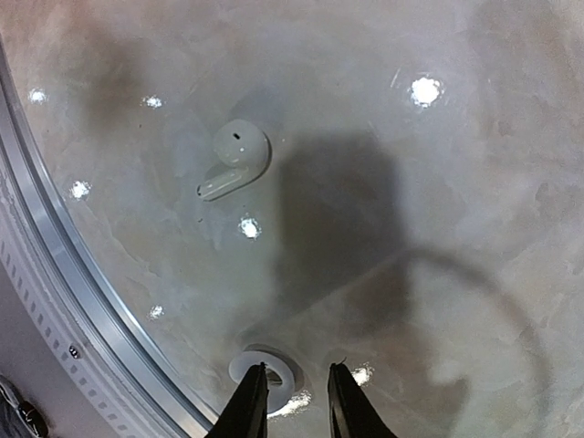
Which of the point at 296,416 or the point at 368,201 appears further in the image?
the point at 296,416

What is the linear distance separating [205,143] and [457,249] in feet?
0.292

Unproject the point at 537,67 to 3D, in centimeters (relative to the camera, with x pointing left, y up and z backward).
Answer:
(-7.4, 4.6, -6.6)

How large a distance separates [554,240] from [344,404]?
0.268 ft

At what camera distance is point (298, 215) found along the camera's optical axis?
98 mm

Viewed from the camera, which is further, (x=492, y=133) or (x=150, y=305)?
(x=150, y=305)

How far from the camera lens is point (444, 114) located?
0.260 feet

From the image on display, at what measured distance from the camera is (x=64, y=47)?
0.114 m

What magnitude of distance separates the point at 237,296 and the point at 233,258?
0.015m

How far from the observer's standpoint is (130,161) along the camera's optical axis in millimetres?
113

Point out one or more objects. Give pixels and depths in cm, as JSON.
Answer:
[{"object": "metal rail", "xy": [83, 302], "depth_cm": 14.5}, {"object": "white earbud", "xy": [242, 146], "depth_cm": 8.6}]

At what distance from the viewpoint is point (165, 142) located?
0.106 meters

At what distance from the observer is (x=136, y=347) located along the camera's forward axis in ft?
0.454

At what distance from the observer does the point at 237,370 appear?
116mm

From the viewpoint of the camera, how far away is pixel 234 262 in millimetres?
109

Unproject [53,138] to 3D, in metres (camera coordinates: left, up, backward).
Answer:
(0.127, 0.042, -0.127)

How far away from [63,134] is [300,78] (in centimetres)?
12.3

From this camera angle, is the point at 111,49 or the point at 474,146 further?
the point at 111,49
